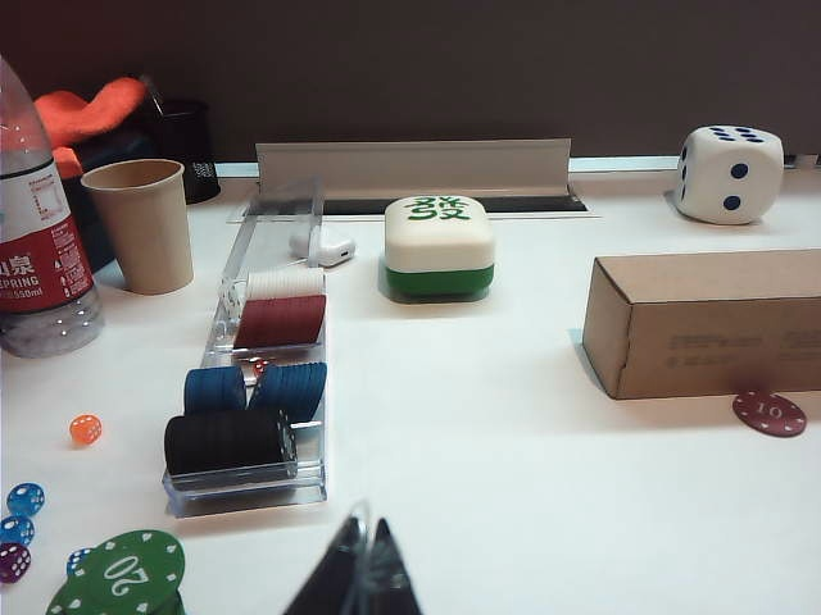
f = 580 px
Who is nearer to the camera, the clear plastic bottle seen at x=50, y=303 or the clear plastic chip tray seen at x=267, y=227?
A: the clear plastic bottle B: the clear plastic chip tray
A
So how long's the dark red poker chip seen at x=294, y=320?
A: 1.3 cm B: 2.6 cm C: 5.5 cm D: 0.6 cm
C
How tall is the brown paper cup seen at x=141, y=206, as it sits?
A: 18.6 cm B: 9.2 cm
B
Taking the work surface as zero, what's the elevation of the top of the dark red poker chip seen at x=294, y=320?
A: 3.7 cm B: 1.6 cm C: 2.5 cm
A
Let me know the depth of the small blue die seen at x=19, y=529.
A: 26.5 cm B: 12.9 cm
A
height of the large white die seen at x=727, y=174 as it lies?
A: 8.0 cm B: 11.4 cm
A
